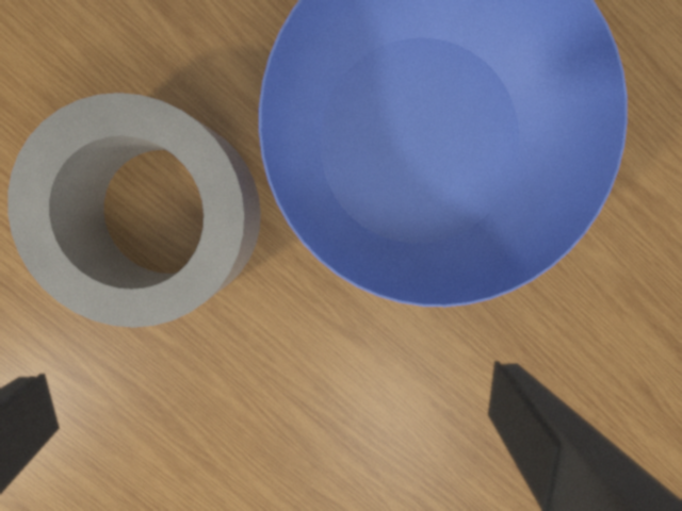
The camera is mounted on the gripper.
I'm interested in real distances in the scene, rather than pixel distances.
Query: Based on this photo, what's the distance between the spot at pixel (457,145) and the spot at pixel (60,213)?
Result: 0.220 m
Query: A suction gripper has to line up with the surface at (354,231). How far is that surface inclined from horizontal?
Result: 39 degrees
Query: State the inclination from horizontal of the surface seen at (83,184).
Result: 90 degrees
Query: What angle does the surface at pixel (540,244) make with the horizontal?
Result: 76 degrees
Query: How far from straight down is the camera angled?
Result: 7 degrees
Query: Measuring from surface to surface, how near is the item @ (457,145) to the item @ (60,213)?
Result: 0.017 m
